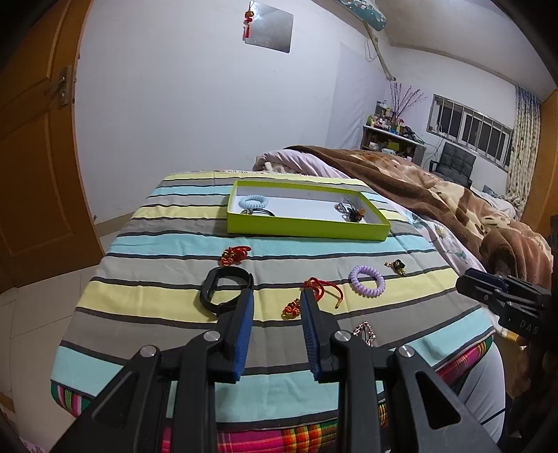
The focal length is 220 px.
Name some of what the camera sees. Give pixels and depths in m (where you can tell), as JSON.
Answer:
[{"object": "black band", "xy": [225, 289]}, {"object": "pale blue coil tie", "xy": [253, 203]}, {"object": "red knotted cord", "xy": [292, 309]}, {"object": "striped cloth", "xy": [167, 240], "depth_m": 0.286}, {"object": "purple coil hair tie", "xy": [366, 279]}, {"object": "small dark charm", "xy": [398, 267], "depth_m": 0.285}]

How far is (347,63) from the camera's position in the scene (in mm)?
1494

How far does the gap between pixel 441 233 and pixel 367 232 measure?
37.7 centimetres

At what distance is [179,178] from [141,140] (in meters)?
0.833

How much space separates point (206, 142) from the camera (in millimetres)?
1245

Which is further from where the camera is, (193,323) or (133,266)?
(133,266)

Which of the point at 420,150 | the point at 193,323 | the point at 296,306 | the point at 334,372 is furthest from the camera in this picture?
the point at 420,150

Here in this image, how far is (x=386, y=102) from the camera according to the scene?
6.828 feet

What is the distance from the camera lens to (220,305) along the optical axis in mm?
195

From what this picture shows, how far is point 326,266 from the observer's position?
0.927ft

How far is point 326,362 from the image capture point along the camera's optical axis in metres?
0.067

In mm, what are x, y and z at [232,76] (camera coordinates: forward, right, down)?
(1070, -278, -1057)

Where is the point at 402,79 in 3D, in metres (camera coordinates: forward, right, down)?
(1.788, 1.632, -2.050)

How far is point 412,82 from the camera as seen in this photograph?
1.722m

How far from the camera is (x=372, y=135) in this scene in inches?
86.73

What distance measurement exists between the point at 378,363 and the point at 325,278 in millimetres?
202

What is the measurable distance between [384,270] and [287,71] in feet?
5.371

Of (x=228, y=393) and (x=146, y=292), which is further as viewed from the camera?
(x=146, y=292)
